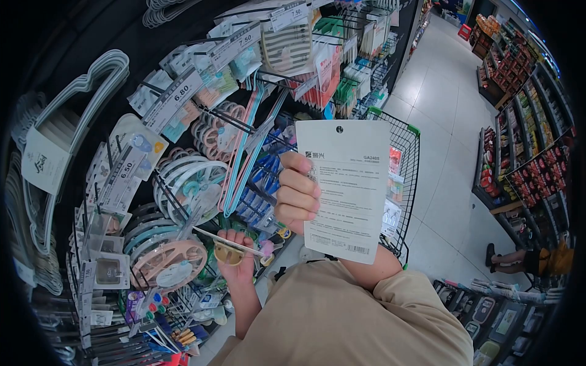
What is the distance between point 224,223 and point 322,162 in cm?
77.7

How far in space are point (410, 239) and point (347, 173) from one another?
169.9cm

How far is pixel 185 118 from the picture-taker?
42.3 cm

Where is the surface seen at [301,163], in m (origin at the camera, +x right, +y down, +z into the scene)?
(0.010, -0.022, 0.209)

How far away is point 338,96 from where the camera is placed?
922 millimetres

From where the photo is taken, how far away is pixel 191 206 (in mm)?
601

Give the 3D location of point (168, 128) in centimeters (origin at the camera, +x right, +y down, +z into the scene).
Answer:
(-32.3, -14.4, 39.4)

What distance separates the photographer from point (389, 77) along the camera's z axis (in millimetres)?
1483

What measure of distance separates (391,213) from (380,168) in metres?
0.770

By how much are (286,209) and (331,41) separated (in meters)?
0.647

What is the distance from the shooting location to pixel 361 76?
0.913 m

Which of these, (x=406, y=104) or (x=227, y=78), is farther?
(x=406, y=104)

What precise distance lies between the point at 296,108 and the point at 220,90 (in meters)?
0.753

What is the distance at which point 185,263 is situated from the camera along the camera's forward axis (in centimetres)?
57.2

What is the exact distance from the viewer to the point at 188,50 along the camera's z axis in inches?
12.05

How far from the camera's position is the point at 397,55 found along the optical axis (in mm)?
1256

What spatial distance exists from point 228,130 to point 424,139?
79.65 inches

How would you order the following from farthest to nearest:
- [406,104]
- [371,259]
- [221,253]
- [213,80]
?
[406,104]
[213,80]
[221,253]
[371,259]

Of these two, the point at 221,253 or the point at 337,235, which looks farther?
the point at 221,253

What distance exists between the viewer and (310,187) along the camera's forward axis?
0.689ft

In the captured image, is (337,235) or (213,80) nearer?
(337,235)

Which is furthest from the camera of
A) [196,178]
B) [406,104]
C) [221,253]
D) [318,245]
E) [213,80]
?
[406,104]

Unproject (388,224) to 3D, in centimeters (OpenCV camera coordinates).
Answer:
(46.1, 19.9, 80.9)
